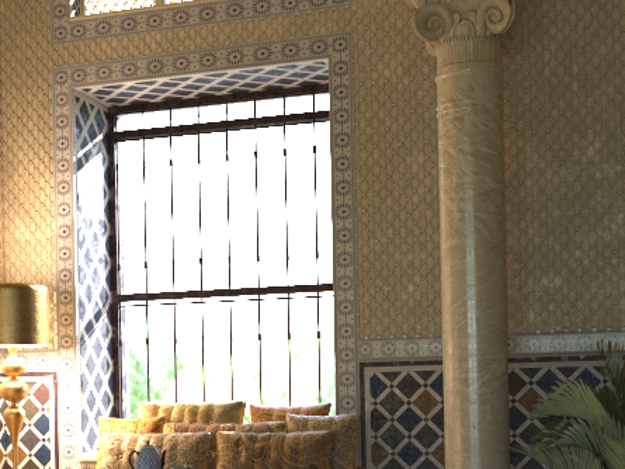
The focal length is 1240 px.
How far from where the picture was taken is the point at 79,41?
1347 cm

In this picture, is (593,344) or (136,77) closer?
(593,344)

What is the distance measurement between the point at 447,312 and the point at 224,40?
12.6 feet

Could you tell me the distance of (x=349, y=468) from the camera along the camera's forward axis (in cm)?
1166

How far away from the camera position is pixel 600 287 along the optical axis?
1182cm

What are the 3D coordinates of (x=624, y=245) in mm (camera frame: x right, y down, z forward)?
(2839, 120, 11819)

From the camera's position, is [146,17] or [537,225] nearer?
[537,225]

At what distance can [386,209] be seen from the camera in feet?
40.8

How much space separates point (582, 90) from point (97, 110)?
17.3ft

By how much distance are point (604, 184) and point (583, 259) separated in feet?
2.31

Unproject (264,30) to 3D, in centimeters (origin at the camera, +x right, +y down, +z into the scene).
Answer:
(-50, -205, 1295)

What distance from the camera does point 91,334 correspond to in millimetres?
13470

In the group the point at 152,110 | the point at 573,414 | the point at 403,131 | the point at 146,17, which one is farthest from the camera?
the point at 152,110

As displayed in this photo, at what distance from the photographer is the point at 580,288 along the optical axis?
1187cm

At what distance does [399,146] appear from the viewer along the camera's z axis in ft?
40.9

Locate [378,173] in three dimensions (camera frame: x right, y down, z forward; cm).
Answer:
(63, -58, 1248)

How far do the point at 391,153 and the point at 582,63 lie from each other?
192cm

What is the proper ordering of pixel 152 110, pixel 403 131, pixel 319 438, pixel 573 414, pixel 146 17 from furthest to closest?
pixel 152 110 → pixel 146 17 → pixel 403 131 → pixel 319 438 → pixel 573 414

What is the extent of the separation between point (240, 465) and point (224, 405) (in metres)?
0.91

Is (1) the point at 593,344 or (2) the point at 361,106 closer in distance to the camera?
(1) the point at 593,344

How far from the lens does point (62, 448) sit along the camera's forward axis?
13.0 metres

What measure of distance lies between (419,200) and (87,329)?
3.85 metres

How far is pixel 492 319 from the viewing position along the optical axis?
11.2 metres
